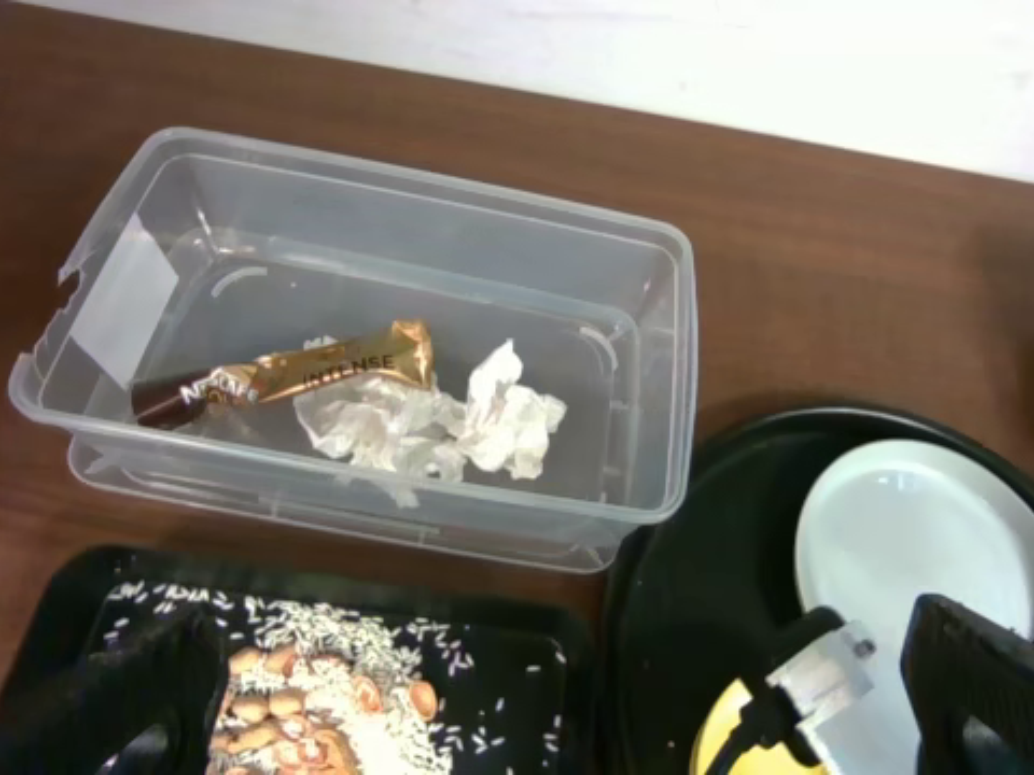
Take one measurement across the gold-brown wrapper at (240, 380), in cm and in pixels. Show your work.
True size: about 16.4 cm
Edges: (133, 397), (431, 352)
Size in the image = sqrt((431 - 133)^2 + (397 - 352)^2) = 301 px
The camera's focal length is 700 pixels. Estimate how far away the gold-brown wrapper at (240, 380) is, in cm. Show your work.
Depth = focal length * true size / size in the image = 700 * 16.4 / 301 = 38.1 cm
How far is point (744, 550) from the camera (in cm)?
44.1
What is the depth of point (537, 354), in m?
0.481
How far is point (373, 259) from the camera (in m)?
0.480
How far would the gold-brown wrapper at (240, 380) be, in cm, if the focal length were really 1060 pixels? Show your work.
Depth = focal length * true size / size in the image = 1060 * 16.4 / 301 = 57.8 cm
